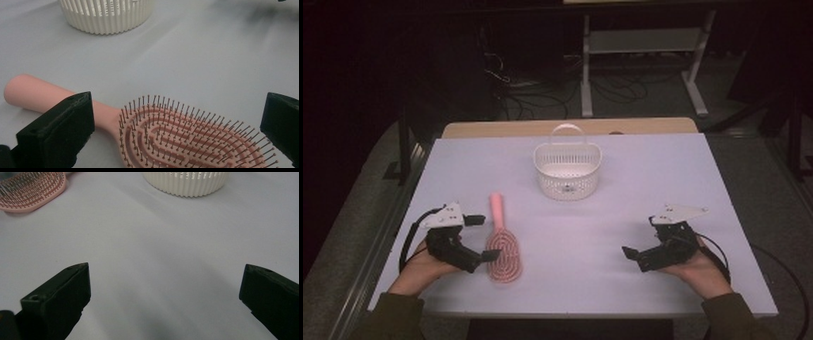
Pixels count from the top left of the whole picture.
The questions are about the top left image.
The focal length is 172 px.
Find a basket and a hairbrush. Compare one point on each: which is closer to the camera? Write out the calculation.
Basket: at (105, 11), depth ≈ 22.2 cm
Hairbrush: at (184, 142), depth ≈ 14.8 cm
Depths: 14.8 < 22.2
Closer to the camera: hairbrush
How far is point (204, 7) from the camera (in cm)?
33.9
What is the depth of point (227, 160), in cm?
14.6
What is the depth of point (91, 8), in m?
0.216
